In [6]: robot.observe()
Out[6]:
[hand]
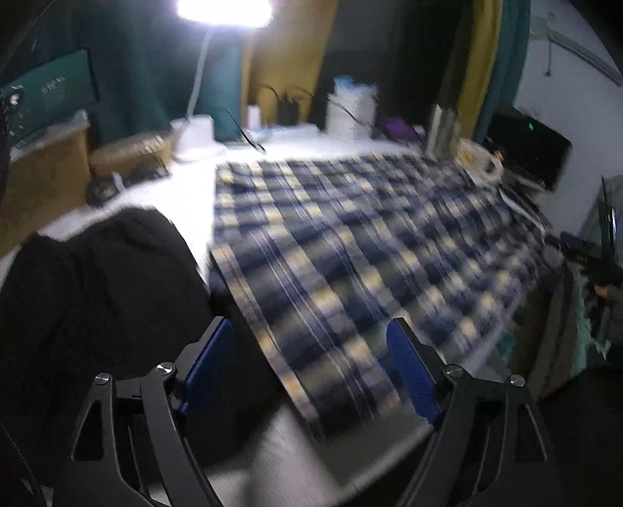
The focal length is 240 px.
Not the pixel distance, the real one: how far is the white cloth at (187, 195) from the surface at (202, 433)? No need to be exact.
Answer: 30 cm.
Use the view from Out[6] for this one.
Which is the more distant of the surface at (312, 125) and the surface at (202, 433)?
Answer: The surface at (312, 125).
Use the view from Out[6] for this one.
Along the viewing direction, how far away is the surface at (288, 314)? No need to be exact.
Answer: 15 cm.
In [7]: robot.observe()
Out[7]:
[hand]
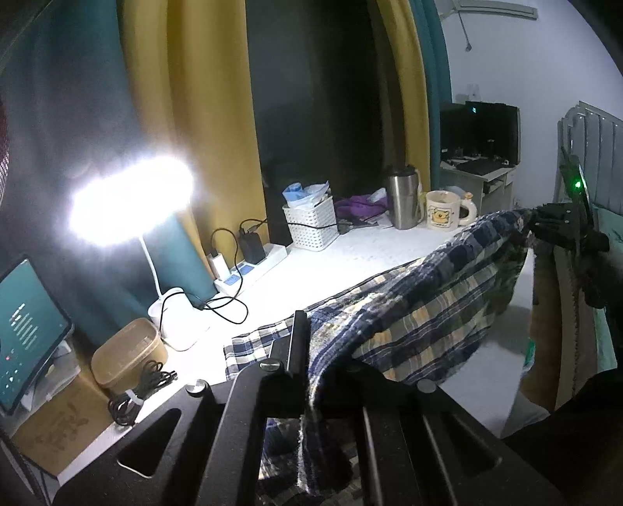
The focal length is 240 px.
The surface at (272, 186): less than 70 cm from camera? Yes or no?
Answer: Yes.
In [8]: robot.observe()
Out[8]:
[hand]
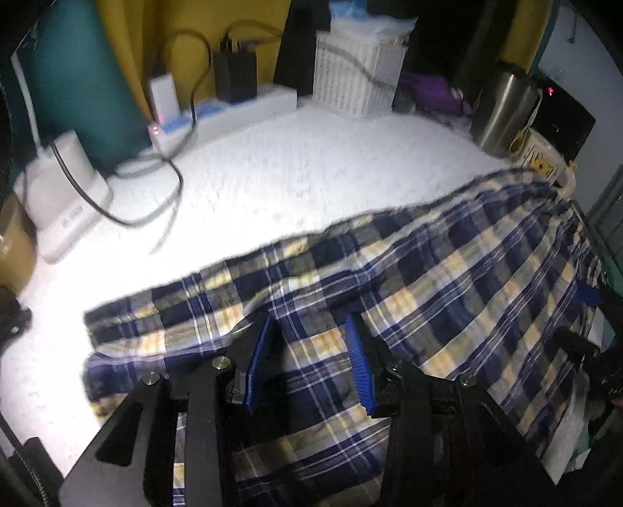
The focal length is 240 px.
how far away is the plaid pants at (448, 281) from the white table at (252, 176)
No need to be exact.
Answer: 17 cm.
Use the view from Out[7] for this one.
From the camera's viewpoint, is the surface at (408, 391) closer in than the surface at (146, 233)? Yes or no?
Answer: Yes.
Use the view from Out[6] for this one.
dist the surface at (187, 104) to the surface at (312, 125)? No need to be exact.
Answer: 34 cm.
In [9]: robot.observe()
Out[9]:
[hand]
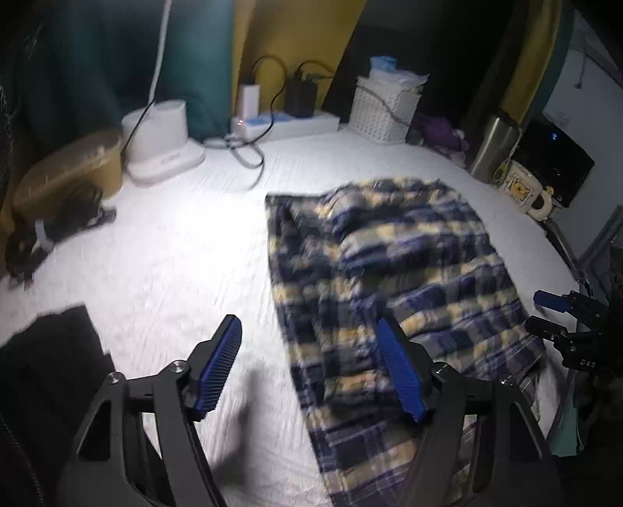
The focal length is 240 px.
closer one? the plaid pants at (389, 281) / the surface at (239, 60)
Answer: The plaid pants at (389, 281).
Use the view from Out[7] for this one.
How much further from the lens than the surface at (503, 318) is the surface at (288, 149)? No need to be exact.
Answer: 32 cm.
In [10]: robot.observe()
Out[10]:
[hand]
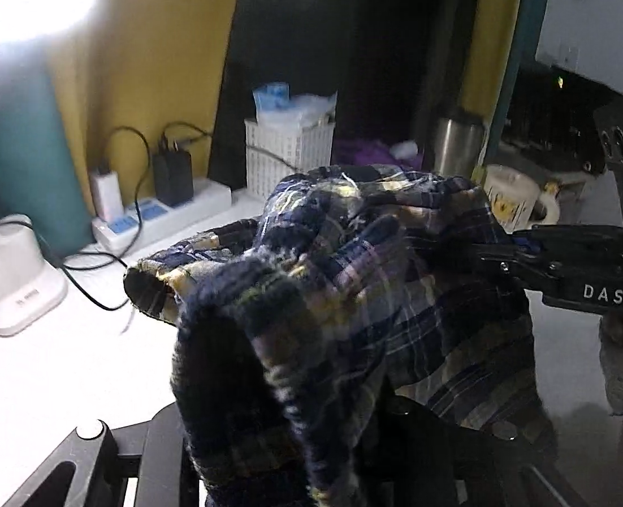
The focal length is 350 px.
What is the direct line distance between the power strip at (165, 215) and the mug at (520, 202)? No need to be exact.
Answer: 49 cm.
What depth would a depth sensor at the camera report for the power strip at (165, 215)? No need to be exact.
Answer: 38 cm.
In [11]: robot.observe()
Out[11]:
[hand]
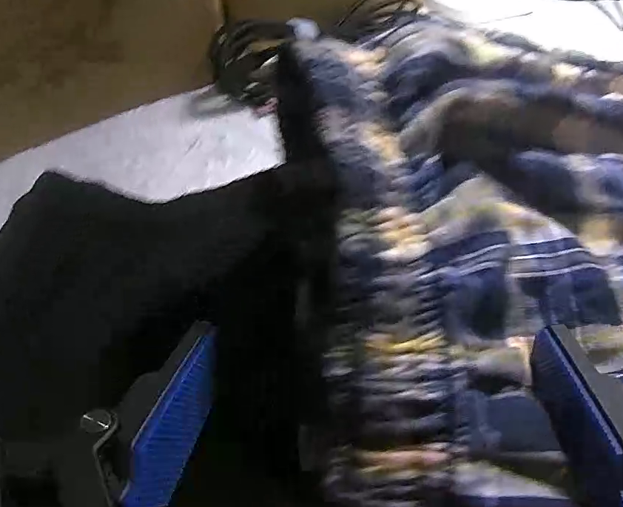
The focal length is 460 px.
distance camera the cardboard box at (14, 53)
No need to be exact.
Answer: 20 cm.
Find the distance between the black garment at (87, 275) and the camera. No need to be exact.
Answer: 16 cm.
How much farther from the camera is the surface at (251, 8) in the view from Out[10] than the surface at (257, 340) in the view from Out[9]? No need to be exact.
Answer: 26 cm.
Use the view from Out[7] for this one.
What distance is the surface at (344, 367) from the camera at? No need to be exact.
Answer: 8 cm.
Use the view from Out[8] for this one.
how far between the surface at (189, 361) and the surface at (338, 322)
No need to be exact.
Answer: 8 cm.
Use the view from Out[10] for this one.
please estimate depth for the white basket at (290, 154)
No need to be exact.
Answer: 43 cm.
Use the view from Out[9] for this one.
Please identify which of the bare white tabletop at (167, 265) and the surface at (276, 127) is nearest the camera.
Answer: The bare white tabletop at (167, 265).
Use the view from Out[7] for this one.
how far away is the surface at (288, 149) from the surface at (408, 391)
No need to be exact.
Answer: 64 cm.
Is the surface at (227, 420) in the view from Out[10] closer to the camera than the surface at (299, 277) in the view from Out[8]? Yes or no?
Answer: Yes.
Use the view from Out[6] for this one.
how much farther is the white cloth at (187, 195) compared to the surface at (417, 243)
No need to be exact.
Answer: 7 cm.
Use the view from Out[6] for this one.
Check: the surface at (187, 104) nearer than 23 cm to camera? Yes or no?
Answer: No.
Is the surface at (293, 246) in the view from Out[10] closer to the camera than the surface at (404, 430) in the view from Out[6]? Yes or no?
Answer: Yes.
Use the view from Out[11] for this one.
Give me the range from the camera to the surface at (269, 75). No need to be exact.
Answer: 26 cm.
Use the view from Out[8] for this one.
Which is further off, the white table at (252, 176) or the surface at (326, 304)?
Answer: The white table at (252, 176).
